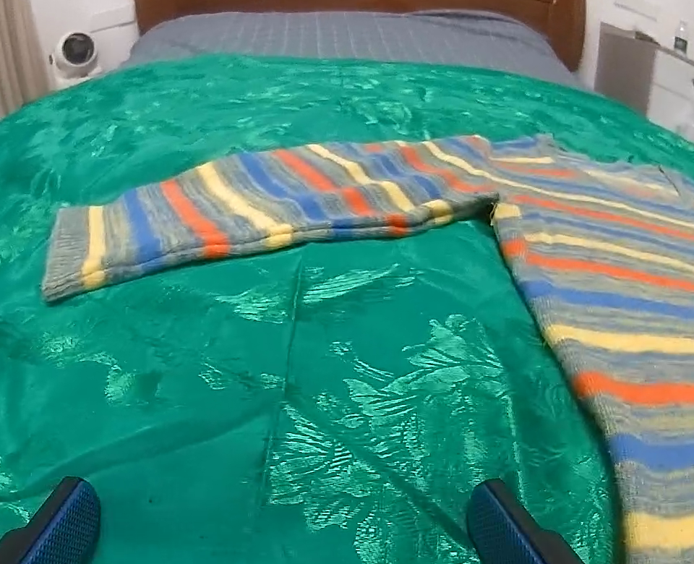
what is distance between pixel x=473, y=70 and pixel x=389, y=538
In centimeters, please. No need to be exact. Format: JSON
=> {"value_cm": 97}
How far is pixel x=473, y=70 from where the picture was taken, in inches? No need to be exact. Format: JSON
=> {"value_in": 34}
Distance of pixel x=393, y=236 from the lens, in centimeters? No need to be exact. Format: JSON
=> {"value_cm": 20}
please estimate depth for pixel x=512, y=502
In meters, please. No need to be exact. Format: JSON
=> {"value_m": 0.09}
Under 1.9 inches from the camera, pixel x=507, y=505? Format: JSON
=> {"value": false}
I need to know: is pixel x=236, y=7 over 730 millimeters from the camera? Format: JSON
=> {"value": true}
